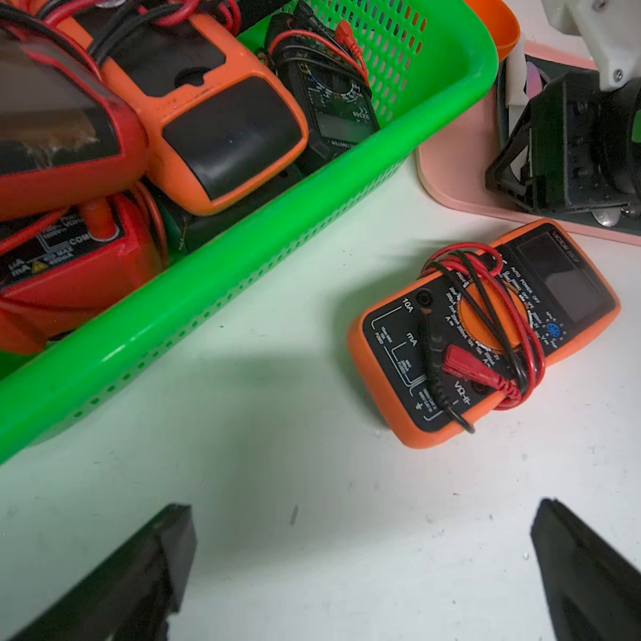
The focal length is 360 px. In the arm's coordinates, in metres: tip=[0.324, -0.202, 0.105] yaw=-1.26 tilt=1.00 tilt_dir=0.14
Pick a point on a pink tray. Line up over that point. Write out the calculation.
Pink tray: pixel (458, 152)
Spot straight below the gripper: (315, 521)
Error right in the picture ≈ 0.108 m
Error up in the picture ≈ 0.270 m
Picture right, in the arm's axes = (cos(yaw), sin(yaw)) = (cos(-1.26), sin(-1.26)) = (0.306, -0.952)
Picture up, in the arm's axes = (-sin(yaw), cos(yaw)) = (0.952, 0.306)
Move = error right · picture right + error up · picture up = 0.108 · (0.306, -0.952) + 0.270 · (0.952, 0.306) = (0.290, -0.020) m
Target = tip + move = (0.324, -0.202) + (0.290, -0.020) = (0.614, -0.222) m
Length of the move = √(0.290² + (-0.020)²) = 0.291 m
Lined up already (within 0.02 m)? 0.291 ≥ 0.02, so no
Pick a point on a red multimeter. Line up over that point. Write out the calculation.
Red multimeter: pixel (16, 139)
Spot straight below the gripper: (315, 521)
Error right in the picture ≈ -0.105 m
Error up in the picture ≈ 0.087 m
Picture right, in the arm's axes = (cos(yaw), sin(yaw)) = (cos(-1.26), sin(-1.26)) = (0.306, -0.952)
Picture up, in the arm's axes = (-sin(yaw), cos(yaw)) = (0.952, 0.306)
Move = error right · picture right + error up · picture up = -0.105 · (0.306, -0.952) + 0.087 · (0.952, 0.306) = (0.051, 0.127) m
Target = tip + move = (0.324, -0.202) + (0.051, 0.127) = (0.375, -0.075) m
Length of the move = √(0.051² + 0.127²) = 0.137 m
Lined up already (within 0.02 m)? 0.137 ≥ 0.02, so no
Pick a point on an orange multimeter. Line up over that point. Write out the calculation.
Orange multimeter: pixel (565, 299)
Spot straight below the gripper: (315, 521)
Error right in the picture ≈ 0.141 m
Error up in the picture ≈ 0.113 m
Picture right, in the arm's axes = (cos(yaw), sin(yaw)) = (cos(-1.26), sin(-1.26)) = (0.306, -0.952)
Picture up, in the arm's axes = (-sin(yaw), cos(yaw)) = (0.952, 0.306)
Move = error right · picture right + error up · picture up = 0.141 · (0.306, -0.952) + 0.113 · (0.952, 0.306) = (0.151, -0.100) m
Target = tip + move = (0.324, -0.202) + (0.151, -0.100) = (0.475, -0.302) m
Length of the move = √(0.151² + (-0.100)²) = 0.181 m
Lined up already (within 0.02 m)? 0.181 ≥ 0.02, so no
